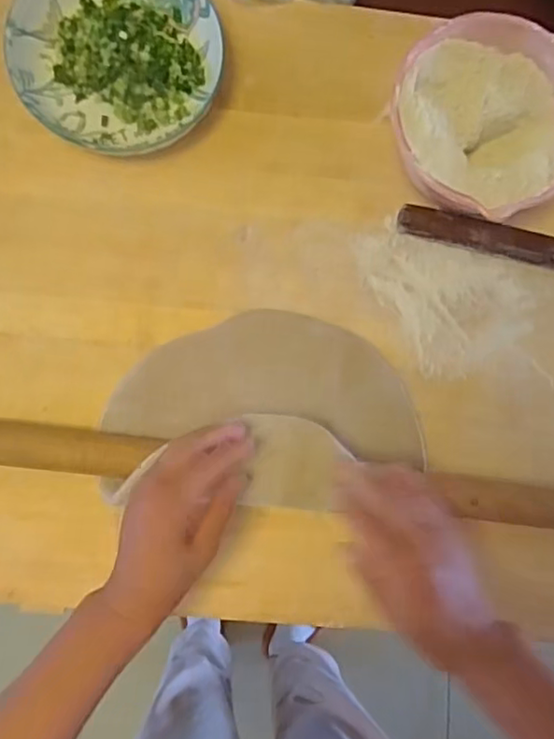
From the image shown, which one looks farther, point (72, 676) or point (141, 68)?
point (141, 68)

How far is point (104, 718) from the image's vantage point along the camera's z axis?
121.0cm

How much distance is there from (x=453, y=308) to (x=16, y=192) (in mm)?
396

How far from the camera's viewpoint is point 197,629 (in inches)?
42.46

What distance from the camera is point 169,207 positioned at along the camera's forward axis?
1.746ft

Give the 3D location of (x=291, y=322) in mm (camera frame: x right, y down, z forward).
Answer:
(13, -39, 505)

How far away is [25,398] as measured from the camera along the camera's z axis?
510mm

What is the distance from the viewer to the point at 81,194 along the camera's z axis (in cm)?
53.5

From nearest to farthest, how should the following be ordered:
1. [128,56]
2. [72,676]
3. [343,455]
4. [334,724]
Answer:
[72,676] → [343,455] → [128,56] → [334,724]

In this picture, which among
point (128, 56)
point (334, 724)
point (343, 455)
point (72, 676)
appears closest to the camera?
point (72, 676)

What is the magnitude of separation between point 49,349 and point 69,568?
0.602 ft

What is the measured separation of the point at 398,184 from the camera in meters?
0.539

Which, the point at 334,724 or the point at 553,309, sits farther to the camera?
the point at 334,724

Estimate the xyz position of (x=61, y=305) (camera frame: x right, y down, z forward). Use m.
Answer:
(-0.184, -0.055, 0.524)

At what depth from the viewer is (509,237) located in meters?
0.507

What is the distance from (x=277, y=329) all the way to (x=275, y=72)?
0.240 metres

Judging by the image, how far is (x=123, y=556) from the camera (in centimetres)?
41.5

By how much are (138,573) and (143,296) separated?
0.772 ft

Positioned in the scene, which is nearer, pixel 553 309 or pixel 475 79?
pixel 475 79

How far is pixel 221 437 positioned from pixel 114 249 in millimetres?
206

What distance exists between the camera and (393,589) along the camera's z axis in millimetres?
384

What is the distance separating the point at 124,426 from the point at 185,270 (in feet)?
0.469

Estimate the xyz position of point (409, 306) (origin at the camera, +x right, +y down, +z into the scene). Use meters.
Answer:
(0.119, -0.055, 0.528)
